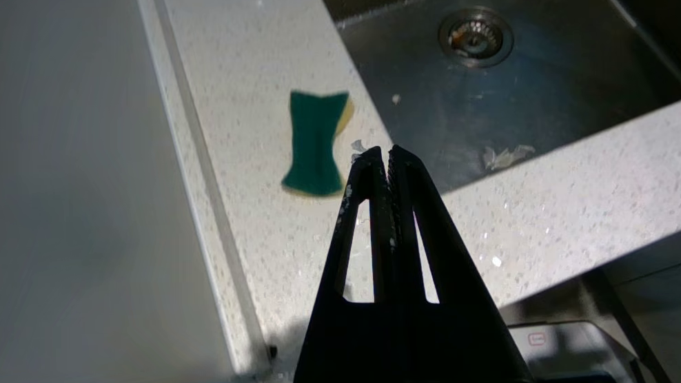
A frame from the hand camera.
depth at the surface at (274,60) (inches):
15.5
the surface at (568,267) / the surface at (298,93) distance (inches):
10.0
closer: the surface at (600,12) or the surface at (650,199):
surface at (650,199)
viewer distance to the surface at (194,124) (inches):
14.7
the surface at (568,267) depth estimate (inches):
13.2
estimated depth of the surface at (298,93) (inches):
15.1
